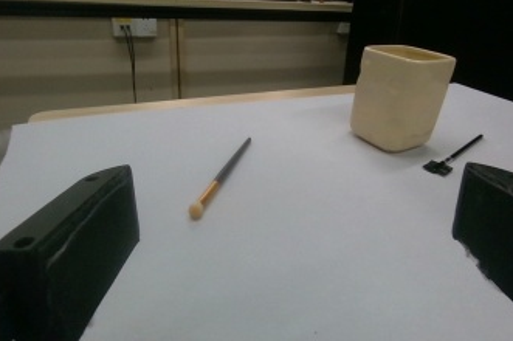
**If you ran np.fliplr on the photo, which side would the cup appear on, left or right?**
Left.

**Is the horizontal gap from the cup to the right edge bigger than half the image width?**
No.

